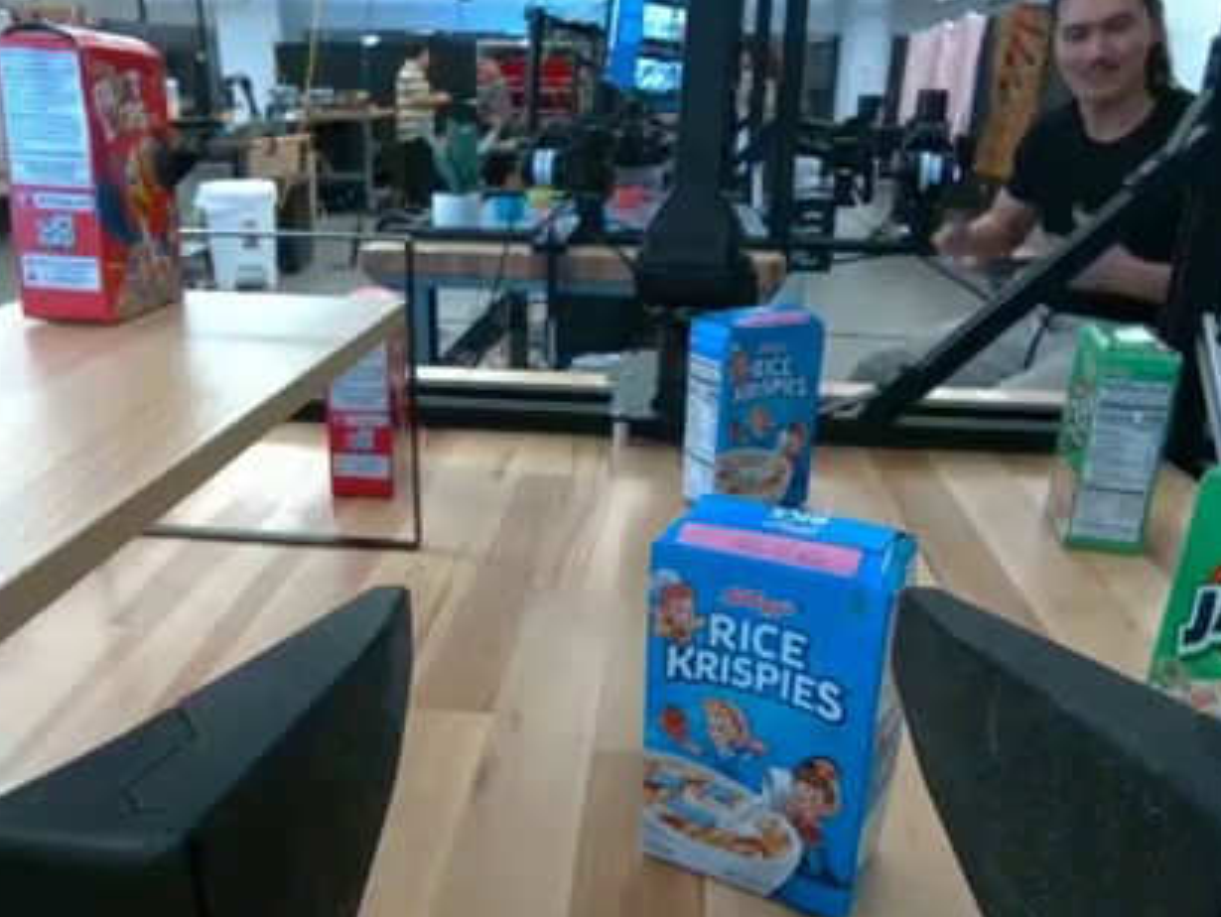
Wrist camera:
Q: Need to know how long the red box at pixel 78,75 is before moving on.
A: approximately 123 mm
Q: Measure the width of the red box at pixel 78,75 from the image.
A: approximately 64 mm
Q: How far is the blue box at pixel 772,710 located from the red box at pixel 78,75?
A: approximately 382 mm
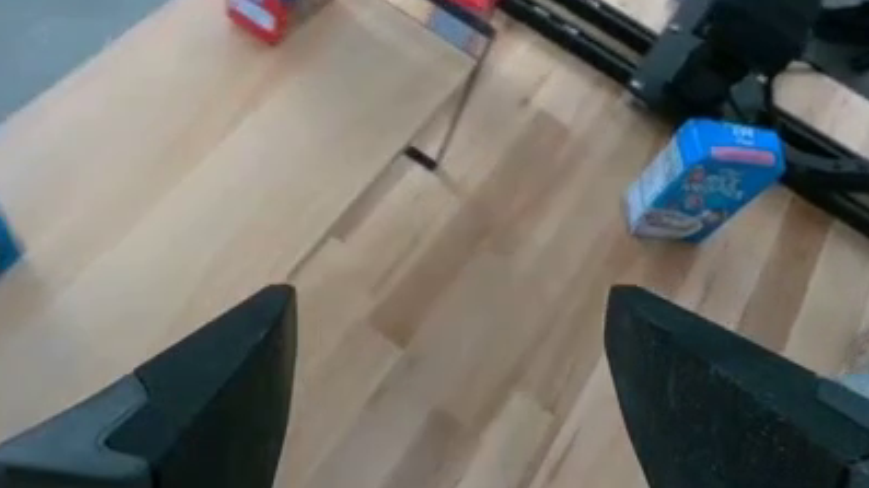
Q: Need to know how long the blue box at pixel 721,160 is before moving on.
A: approximately 138 mm
